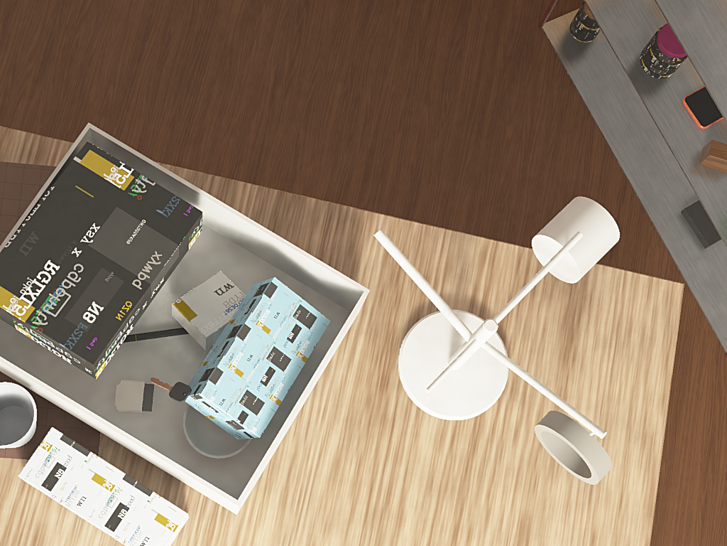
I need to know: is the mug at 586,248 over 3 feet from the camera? Yes
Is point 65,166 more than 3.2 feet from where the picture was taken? Yes
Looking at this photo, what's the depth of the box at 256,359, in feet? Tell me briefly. About 4.9 feet from the camera.
